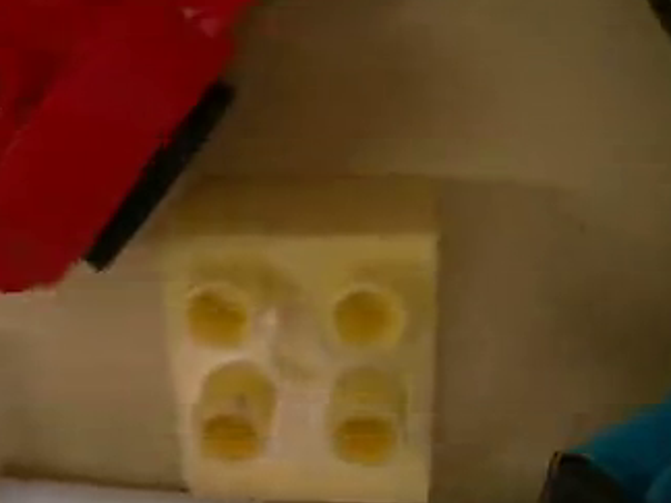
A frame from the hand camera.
Looking at the yellow block, how wide is it in mm? Answer: To grasp the yellow block, the gripper must open about 31 millimetres.
Find the depth of the yellow block. Report lengths in mm. Answer: The yellow block is at a depth of 93 millimetres.
